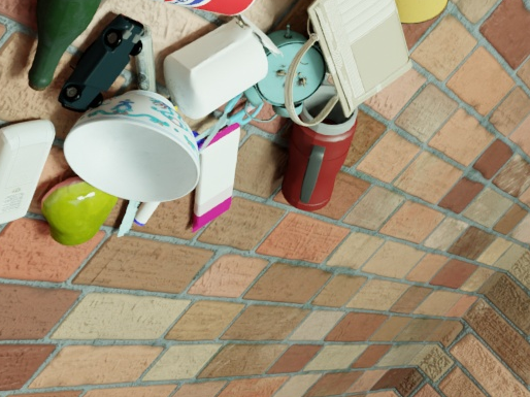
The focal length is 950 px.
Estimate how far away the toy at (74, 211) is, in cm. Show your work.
Edge pixels: (93, 186), (55, 240)
Physical span ≈ 7.5 cm
Span in the image = √((93 - 55)² + (240 - 186)²) = 66 px
Distance = focal length × physical span / span in the image = 950 × 7.5 / 66 = 108.0 cm
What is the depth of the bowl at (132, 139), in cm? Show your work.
Edge pixels: (63, 150), (198, 150)
Physical span ≈ 14.4 cm
Span in the image = 198 - 63 = 135 px
Distance = focal length × physical span / span in the image = 950 × 14.4 / 135 = 101.3 cm
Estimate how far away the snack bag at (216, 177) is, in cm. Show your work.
Edge pixels: (224, 127), (209, 222)
Physical span ≈ 12.8 cm
Span in the image = √((224 - 209)² + (222 - 127)²) = 96 px
Distance = focal length × physical span / span in the image = 950 × 12.8 / 96 = 126.7 cm
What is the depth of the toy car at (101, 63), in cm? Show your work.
Edge pixels: (134, 19), (67, 109)
Physical span ≈ 11.1 cm
Span in the image = √((134 - 67)² + (109 - 19)²) = 112 px
Distance = focal length × physical span / span in the image = 950 × 11.1 / 112 = 94.2 cm
